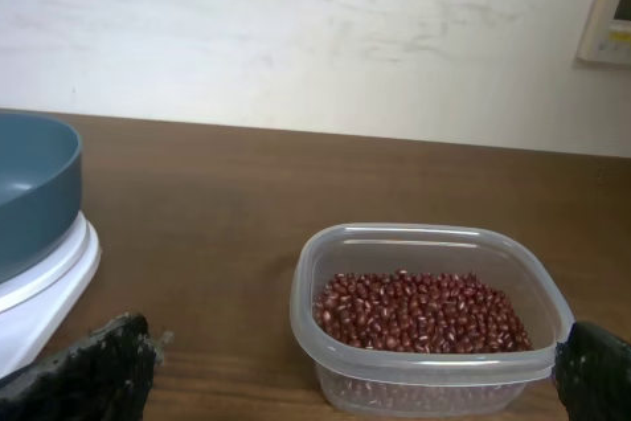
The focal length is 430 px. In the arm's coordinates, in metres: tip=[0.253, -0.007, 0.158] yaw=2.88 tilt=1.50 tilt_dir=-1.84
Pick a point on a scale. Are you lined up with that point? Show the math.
Scale: at (1, 321)
Going straight down, the gripper lands: below the image
Offset right in the image ≈ -0.210 m
Offset up in the image ≈ 0.121 m
Image right, in the arm's axes = (cos(yaw), sin(yaw)) = (cos(2.88), sin(2.88)) = (-0.966, 0.259)
Image up, in the arm's axes = (-sin(yaw), cos(yaw)) = (-0.259, -0.966)
Move = offset right * image right + offset up * image up = -0.210 * (-0.966, 0.259) + 0.121 * (-0.259, -0.966) = (0.172, -0.171) m
Target = tip + move = (0.253, -0.007) + (0.172, -0.171) = (0.425, -0.178) m
Distance to move = sqrt(0.172^2 + (-0.171)^2) = 0.243 m
Lined up (within 0.02 m)? 0.243 >= 0.02, so no
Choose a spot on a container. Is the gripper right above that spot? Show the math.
Container: at (386, 383)
Going straight down, the gripper lands: below the image
Offset right in the image ≈ 0.025 m
Offset up in the image ≈ 0.084 m
Image right, in the arm's axes = (cos(yaw), sin(yaw)) = (cos(2.88), sin(2.88)) = (-0.966, 0.259)
Image up, in the arm's axes = (-sin(yaw), cos(yaw)) = (-0.259, -0.966)
Move = offset right * image right + offset up * image up = 0.025 * (-0.966, 0.259) + 0.084 * (-0.259, -0.966) = (-0.046, -0.075) m
Target = tip + move = (0.253, -0.007) + (-0.046, -0.075) = (0.207, -0.082) m
Distance to move = sqrt((-0.046)^2 + (-0.075)^2) = 0.088 m
Lined up (within 0.02 m)? 0.088 >= 0.02, so no
